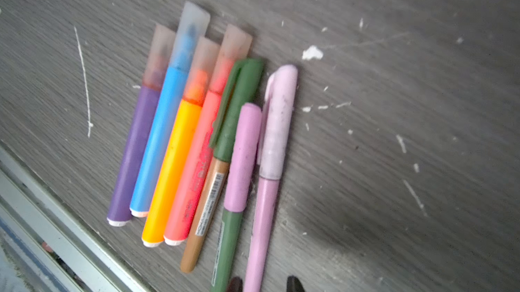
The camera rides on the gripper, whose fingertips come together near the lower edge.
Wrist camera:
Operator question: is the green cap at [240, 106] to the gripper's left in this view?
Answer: yes
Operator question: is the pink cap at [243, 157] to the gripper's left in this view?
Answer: yes
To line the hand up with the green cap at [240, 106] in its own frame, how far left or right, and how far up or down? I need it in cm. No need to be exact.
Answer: left by 2 cm and up by 5 cm
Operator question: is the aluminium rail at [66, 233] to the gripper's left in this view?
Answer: yes
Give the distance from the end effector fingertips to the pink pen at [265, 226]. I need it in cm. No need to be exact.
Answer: 4 cm
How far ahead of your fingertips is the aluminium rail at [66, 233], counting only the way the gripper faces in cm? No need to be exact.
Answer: 9 cm
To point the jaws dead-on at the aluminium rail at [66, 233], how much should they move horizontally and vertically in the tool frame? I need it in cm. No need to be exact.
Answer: left by 18 cm and down by 6 cm
